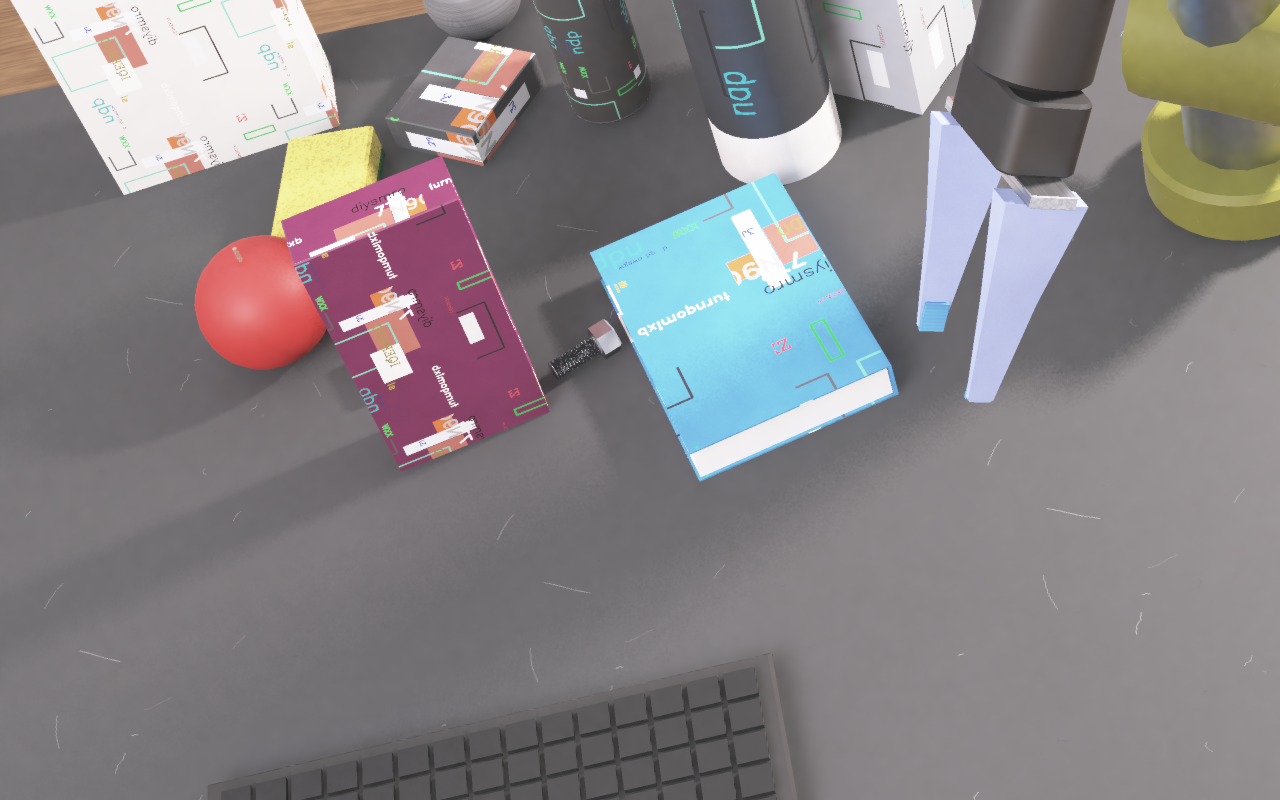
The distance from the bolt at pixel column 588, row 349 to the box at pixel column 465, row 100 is 0.8ft.
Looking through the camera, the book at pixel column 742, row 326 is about 4.3ft away.
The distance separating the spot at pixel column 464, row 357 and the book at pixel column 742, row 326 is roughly 0.5ft.
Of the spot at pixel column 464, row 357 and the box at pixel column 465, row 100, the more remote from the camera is the box at pixel column 465, row 100.
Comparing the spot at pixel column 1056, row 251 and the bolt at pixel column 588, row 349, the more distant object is the bolt at pixel column 588, row 349.
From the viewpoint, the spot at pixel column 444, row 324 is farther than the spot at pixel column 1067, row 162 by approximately 1.0ft.
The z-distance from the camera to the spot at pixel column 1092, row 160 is 4.5ft.
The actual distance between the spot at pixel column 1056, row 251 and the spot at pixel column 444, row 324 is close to 1.3ft.
